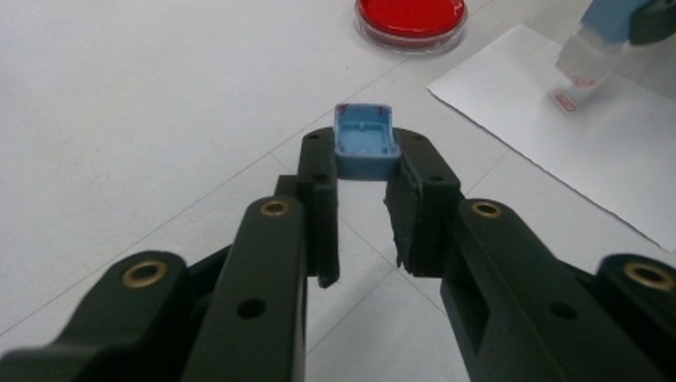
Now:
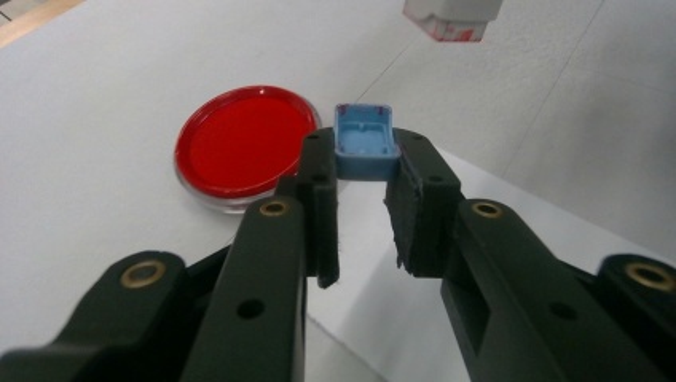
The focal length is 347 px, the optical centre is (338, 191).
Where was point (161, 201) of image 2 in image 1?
[339, 38]
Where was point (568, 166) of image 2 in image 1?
[645, 64]
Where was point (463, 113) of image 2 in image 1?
[567, 24]
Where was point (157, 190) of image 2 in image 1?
[334, 31]
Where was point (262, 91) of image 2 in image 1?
out of view
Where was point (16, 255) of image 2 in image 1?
[234, 52]
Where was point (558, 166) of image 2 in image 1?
[638, 63]
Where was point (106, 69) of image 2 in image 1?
out of view
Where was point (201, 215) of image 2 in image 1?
[371, 50]
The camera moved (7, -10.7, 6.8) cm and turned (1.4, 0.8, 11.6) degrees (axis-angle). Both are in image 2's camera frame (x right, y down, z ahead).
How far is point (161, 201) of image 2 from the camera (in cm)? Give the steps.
Match in image 1: (339, 38)
Lens distortion: small
With the camera's turn undone = (339, 38) rotated by (-1.4, -0.8, -11.6) degrees = (305, 51)
Disparity in y = 51 - 201 = -150 px
Pixels from centre = 51 - 191 = -140 px
Depth = (focal length × move down - pixels from centre × move ahead) / disparity = (347 × (-10.7) - (-140) × 6.8) / (-150) = (-3712.9 - (-952)) / (-150) = -2760.9 / (-150) = 18.4 cm
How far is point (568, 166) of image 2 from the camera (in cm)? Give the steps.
Match in image 1: (645, 64)
Lens distortion: small
With the camera's turn undone = (645, 64) rotated by (-1.4, -0.8, -11.6) degrees = (603, 18)
Disparity in y = 18 - 166 = -148 px
Pixels from centre = 18 - 191 = -173 px
Depth = (focal length × move down - pixels from centre × move ahead) / disparity = (347 × (-10.7) - (-173) × 6.8) / (-148) = (-3712.9 - (-1176.4)) / (-148) = -2536.5 / (-148) = 17.1 cm
